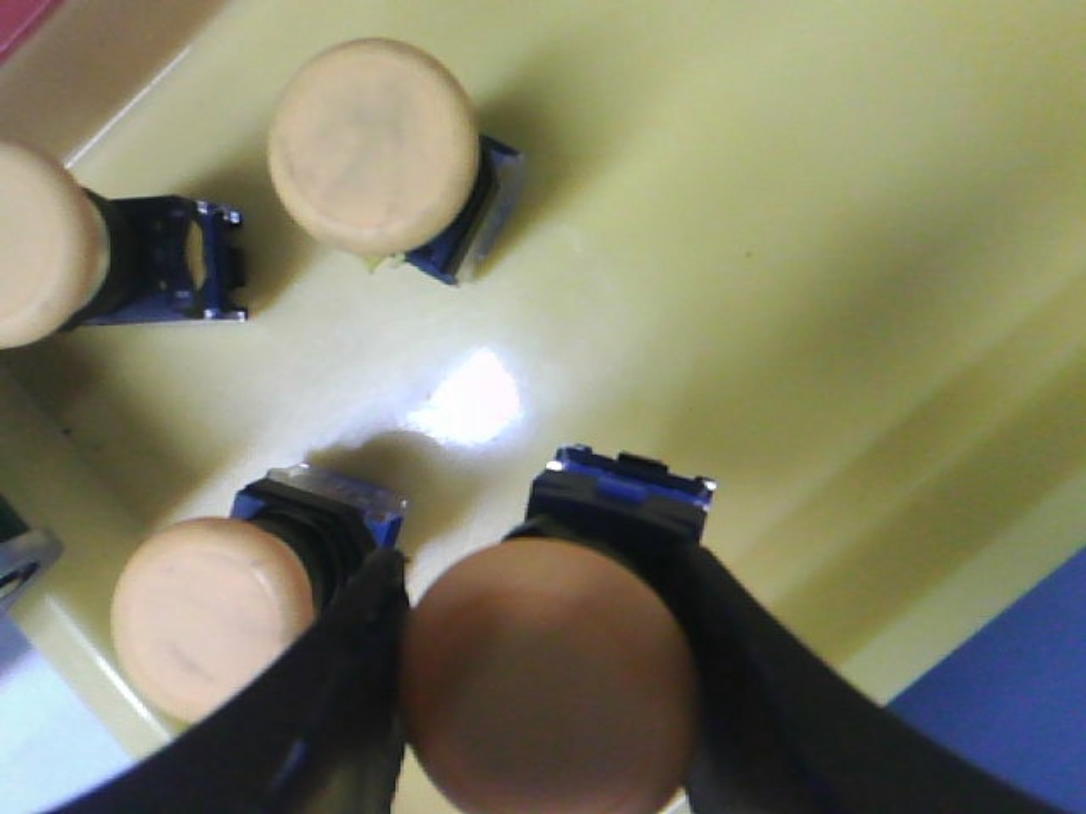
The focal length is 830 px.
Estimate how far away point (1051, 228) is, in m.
0.21
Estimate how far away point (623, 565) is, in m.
0.10
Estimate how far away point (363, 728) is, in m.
0.09
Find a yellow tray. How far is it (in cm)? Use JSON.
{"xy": [786, 272], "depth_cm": 22.0}
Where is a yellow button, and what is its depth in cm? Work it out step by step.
Pixel: (375, 136)
Endpoints: (341, 248), (408, 47)
Apparent size = sqrt((408 - 341)^2 + (248 - 47)^2) = 212 px
Physical size ≈ 3.9 cm
Distance from the camera = focal length * physical size / apparent size = 830 * 3.9 / 212 = 15.3 cm
